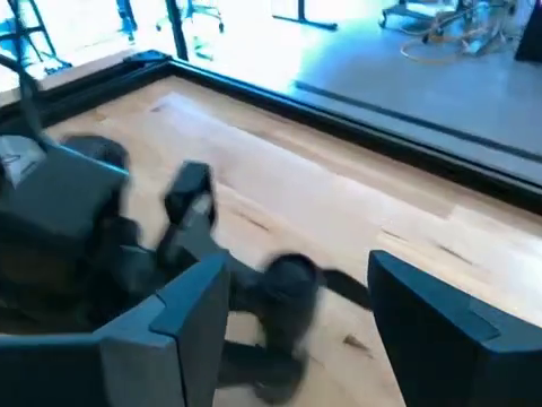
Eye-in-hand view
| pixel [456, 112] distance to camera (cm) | 207.2 |
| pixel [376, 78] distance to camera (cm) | 244.5 |
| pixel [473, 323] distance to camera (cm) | 6.4 |
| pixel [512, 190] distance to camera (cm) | 31.9 |
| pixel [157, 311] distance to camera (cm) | 6.9 |
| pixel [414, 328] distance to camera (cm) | 7.8 |
